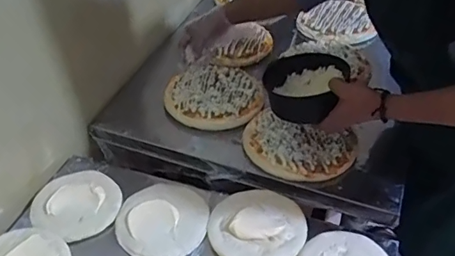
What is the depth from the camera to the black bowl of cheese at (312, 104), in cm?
82.3
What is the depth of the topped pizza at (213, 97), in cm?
97.7
